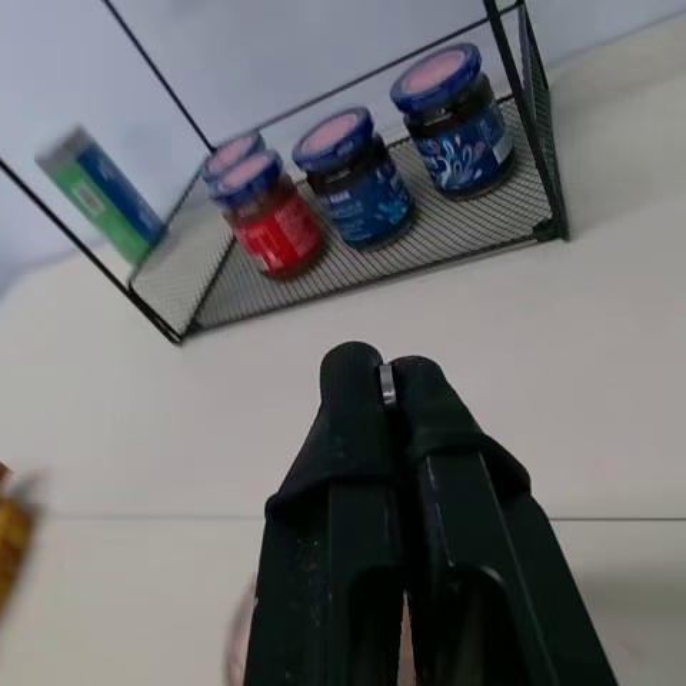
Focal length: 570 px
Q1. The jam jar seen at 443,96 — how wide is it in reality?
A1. 0.054 meters

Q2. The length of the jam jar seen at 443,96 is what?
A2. 0.096 meters

